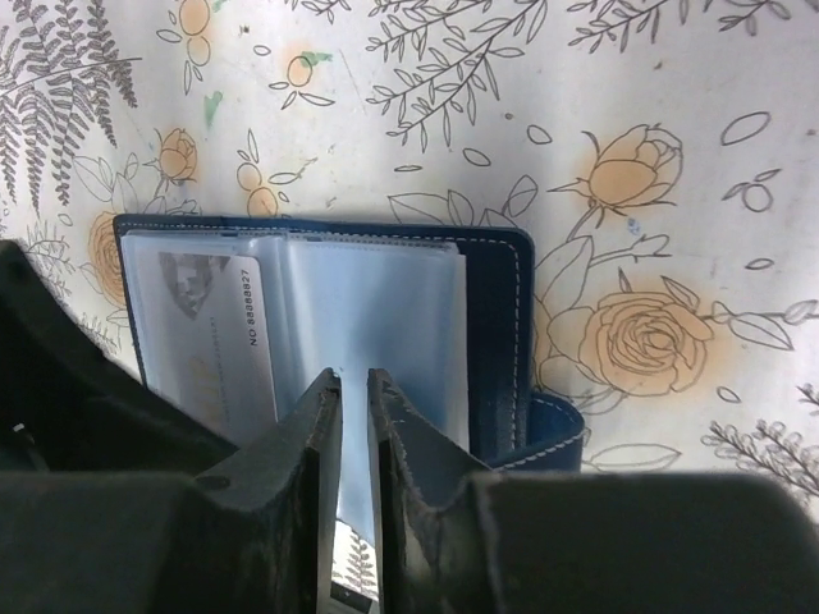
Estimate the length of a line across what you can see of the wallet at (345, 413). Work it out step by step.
Real size ≈ 9.5 cm
Edges: (343, 520), (351, 222)
Apparent size = sqrt((351 - 343)^2 + (520 - 222)^2) = 298 px
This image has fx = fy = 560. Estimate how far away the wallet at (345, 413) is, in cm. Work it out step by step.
Distance from the camera = focal length * real size / apparent size = 560 * 9.5 / 298 = 17.9 cm
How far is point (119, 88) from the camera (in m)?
0.193
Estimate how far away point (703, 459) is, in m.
0.128
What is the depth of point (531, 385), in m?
0.145
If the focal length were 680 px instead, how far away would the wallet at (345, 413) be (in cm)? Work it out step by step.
Distance from the camera = focal length * real size / apparent size = 680 * 9.5 / 298 = 21.7 cm
